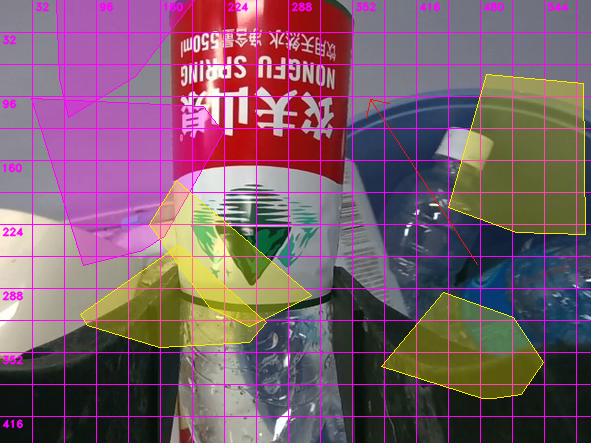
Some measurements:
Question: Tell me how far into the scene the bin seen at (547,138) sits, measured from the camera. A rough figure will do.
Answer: around 10 in

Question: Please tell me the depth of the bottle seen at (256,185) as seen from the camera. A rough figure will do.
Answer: around 4 in

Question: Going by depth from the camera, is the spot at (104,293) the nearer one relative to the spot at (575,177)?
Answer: no

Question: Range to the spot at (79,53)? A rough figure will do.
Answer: around 16 in

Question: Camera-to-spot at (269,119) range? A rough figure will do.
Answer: around 4 in

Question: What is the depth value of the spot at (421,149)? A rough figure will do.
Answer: around 11 in

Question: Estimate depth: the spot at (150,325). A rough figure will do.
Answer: around 4 in

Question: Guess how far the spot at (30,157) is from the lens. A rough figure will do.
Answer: around 23 in

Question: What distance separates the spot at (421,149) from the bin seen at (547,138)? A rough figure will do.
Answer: around 3 in

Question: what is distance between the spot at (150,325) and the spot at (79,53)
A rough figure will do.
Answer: around 16 in

